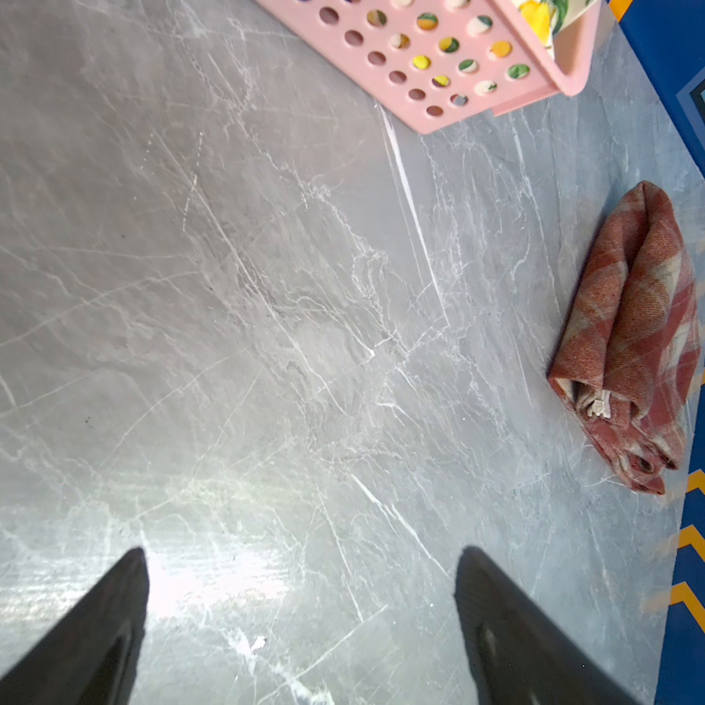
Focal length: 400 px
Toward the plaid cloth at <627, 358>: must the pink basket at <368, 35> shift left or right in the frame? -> Right.
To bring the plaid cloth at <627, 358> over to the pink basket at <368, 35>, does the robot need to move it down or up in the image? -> Up.
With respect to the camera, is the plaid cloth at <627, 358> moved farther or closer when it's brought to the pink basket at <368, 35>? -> Closer.
